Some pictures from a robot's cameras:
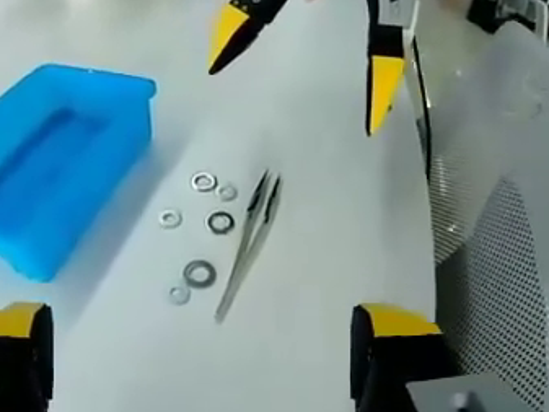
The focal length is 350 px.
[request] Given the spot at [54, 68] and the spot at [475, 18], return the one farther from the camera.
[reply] The spot at [475, 18].
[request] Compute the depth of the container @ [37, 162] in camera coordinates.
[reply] 0.224 m.
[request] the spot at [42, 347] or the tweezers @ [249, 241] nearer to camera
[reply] The spot at [42, 347].
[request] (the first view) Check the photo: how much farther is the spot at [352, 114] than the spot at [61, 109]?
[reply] 0.076 m.
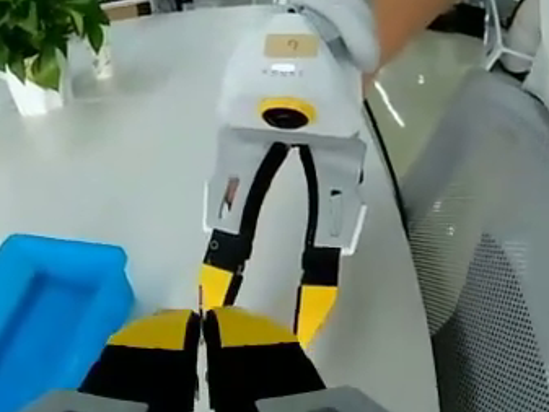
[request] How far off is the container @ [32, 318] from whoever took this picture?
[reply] 0.229 m.
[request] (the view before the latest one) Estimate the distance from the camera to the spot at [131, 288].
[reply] 0.182 m.
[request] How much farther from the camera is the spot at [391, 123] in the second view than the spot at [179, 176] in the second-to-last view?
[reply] 1.878 m.
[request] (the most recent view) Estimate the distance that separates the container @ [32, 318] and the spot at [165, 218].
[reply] 0.167 m.
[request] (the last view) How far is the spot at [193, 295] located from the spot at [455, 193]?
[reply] 0.253 m.
